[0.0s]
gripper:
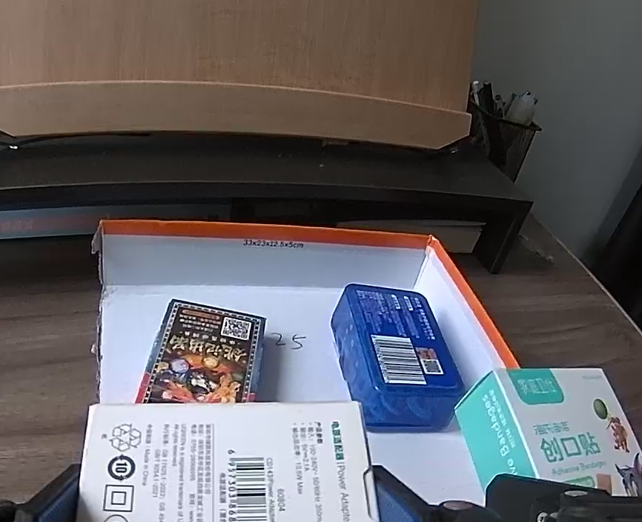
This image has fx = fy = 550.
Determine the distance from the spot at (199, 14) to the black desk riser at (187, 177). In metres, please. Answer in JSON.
{"answer_m": 0.120}
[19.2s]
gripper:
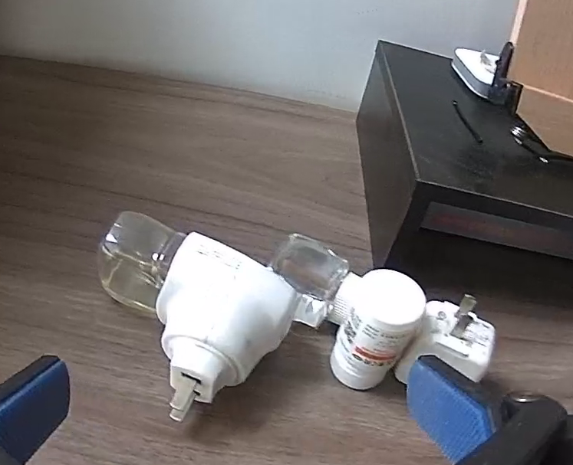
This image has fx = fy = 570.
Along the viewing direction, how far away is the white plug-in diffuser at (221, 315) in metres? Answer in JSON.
{"answer_m": 0.237}
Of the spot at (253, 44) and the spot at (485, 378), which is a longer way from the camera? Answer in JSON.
{"answer": "spot at (253, 44)"}
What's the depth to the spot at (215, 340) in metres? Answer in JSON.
{"answer_m": 0.232}
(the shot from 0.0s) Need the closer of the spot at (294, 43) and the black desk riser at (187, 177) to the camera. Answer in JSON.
{"answer": "black desk riser at (187, 177)"}
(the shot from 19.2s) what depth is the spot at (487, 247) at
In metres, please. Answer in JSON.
{"answer_m": 0.387}
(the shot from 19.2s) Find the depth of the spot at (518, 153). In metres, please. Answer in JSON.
{"answer_m": 0.339}
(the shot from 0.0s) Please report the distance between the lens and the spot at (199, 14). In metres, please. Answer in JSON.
{"answer_m": 0.346}
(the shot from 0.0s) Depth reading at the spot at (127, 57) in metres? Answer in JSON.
{"answer_m": 0.338}
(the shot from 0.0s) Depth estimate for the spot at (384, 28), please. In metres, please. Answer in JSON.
{"answer_m": 0.402}
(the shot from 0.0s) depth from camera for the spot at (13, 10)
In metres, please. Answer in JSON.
{"answer_m": 0.294}
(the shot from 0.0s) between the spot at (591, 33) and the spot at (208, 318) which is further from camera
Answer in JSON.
{"answer": "spot at (591, 33)"}
